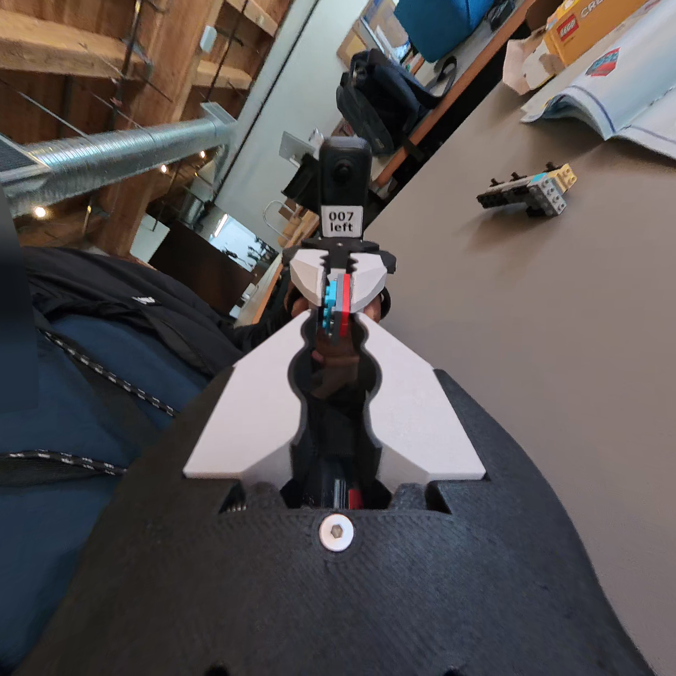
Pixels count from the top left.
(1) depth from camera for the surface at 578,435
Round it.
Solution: Somewhere near 0.13 m.
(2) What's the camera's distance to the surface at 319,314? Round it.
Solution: 0.16 m.
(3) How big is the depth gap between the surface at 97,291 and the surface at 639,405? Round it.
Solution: I'd say 0.18 m.
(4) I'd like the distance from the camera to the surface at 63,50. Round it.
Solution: Close to 2.50 m.
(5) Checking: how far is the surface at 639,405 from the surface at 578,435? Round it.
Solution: ~0.03 m
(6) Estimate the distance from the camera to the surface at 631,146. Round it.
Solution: The depth is 0.20 m.
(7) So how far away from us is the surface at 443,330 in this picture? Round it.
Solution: It's 0.25 m away.
